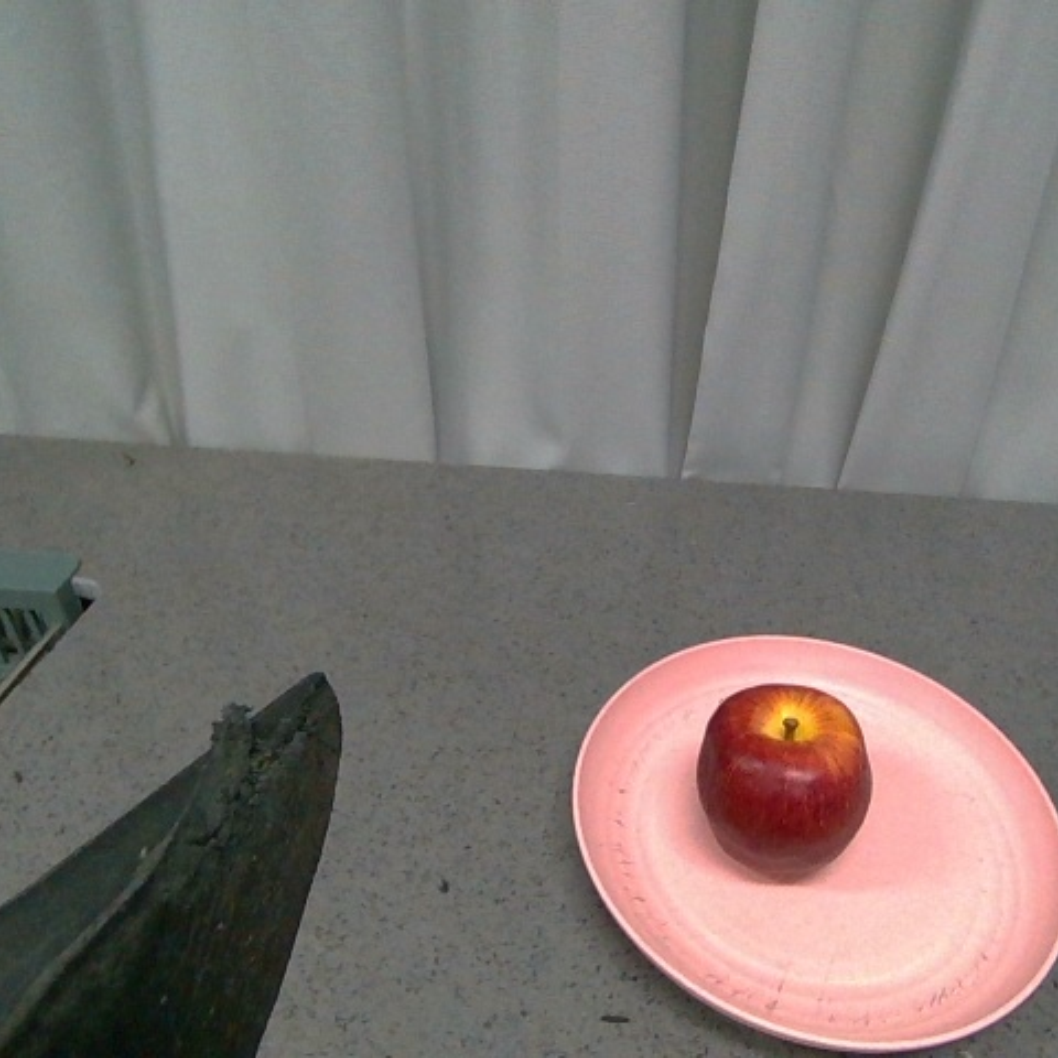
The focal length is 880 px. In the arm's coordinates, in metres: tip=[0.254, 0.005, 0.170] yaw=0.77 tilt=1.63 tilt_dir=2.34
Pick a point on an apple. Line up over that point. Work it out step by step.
Apple: pixel (781, 770)
Where the gripper would land: below the image
Offset right in the image ~ 0.063 m
Offset up in the image ~ 0.198 m
Image right, in the arm's axes = (cos(yaw), sin(yaw)) = (cos(0.77), sin(0.77)) = (0.718, 0.696)
Image up, in the arm's axes = (-sin(yaw), cos(yaw)) = (-0.696, 0.718)
Move = offset right * image right + offset up * image up = 0.063 * (0.718, 0.696) + 0.198 * (-0.696, 0.718) = (-0.093, 0.186) m
Goal = tip + move = (0.254, 0.005) + (-0.093, 0.186) = (0.161, 0.191) m
Length of the move = sqrt((-0.093)**2 + 0.186**2) = 0.208 m
Already lined up (within 0.02 m)? 0.208 >= 0.02, so no
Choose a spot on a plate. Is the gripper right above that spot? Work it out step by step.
Plate: pixel (929, 931)
Where the gripper would land: below the image
Offset right in the image ~ 0.133 m
Offset up in the image ~ 0.179 m
Image right, in the arm's axes = (cos(yaw), sin(yaw)) = (cos(0.77), sin(0.77)) = (0.718, 0.696)
Image up, in the arm's axes = (-sin(yaw), cos(yaw)) = (-0.696, 0.718)
Move = offset right * image right + offset up * image up = 0.133 * (0.718, 0.696) + 0.179 * (-0.696, 0.718) = (-0.029, 0.221) m
Goal = tip + move = (0.254, 0.005) + (-0.029, 0.221) = (0.225, 0.226) m
Length of the move = sqrt((-0.029)**2 + 0.221**2) = 0.223 m
Lined up (within 0.02 m)? 0.223 >= 0.02, so no
